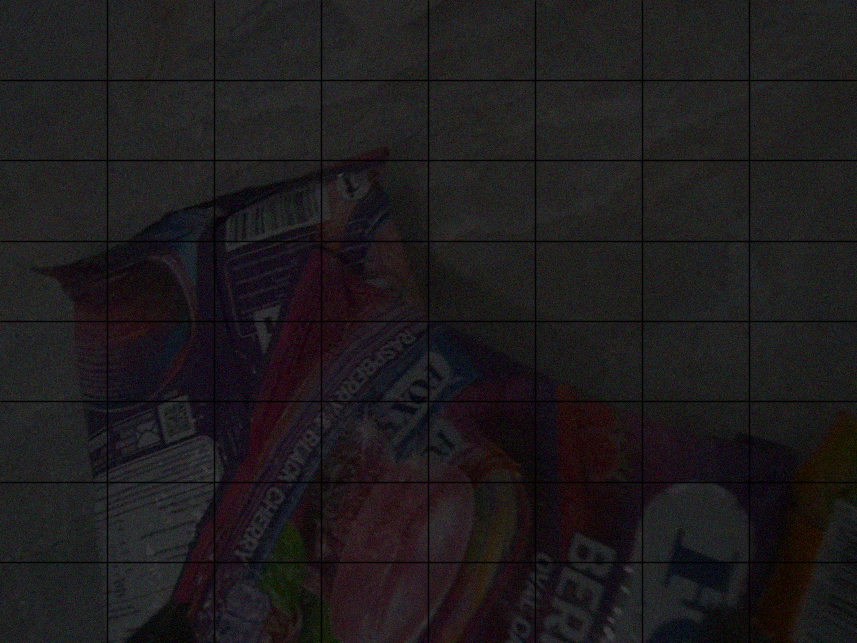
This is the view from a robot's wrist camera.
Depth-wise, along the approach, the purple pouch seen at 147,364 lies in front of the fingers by ten centimetres.
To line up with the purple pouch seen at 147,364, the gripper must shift left.
